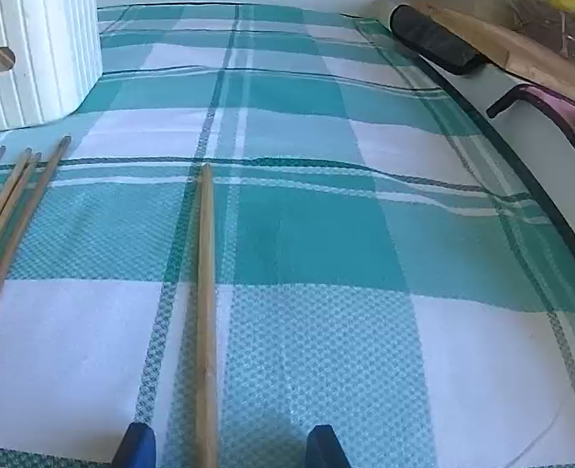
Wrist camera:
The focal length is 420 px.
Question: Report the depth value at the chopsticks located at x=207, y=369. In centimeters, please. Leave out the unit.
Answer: 13.2

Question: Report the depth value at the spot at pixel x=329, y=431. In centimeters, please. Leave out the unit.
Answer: 10.5

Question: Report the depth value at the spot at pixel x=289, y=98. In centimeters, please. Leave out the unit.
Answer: 31.9

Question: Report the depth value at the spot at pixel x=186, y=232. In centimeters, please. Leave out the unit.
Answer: 18.5

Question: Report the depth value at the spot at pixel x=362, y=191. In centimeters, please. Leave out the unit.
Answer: 22.6

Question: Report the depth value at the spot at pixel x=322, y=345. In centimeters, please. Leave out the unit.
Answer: 14.7

